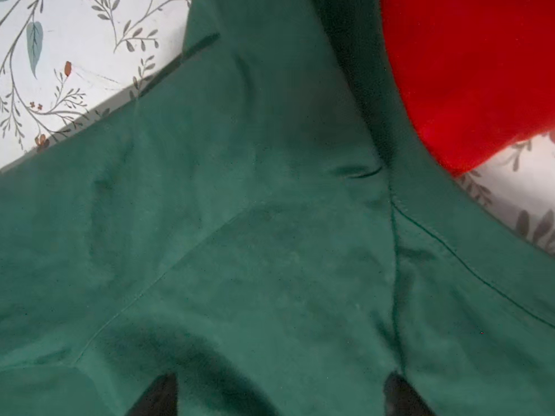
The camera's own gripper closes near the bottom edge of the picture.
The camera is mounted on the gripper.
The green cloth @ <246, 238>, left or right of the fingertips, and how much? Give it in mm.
Left: 15 mm.
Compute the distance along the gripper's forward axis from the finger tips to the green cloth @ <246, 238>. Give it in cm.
About 9.1 cm.
